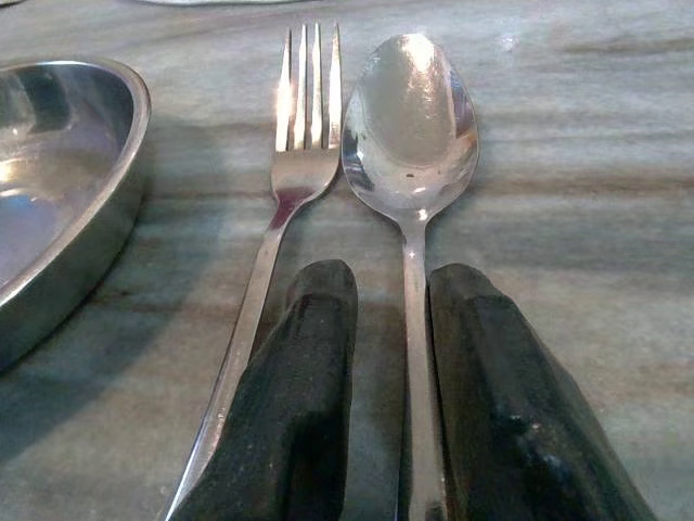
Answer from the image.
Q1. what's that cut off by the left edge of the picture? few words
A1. shiny metal dish

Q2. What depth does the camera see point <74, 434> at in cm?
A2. 9.6

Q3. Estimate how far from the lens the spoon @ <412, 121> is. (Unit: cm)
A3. 13.5

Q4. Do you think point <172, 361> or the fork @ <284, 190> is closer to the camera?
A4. point <172, 361>

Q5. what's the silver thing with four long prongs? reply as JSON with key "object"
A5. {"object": "fork"}

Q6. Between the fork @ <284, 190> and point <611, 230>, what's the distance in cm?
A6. 8.7

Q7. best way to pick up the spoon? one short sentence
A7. Close the fingers gently around its thin handle and lift slowly, since the smooth metal may slip.

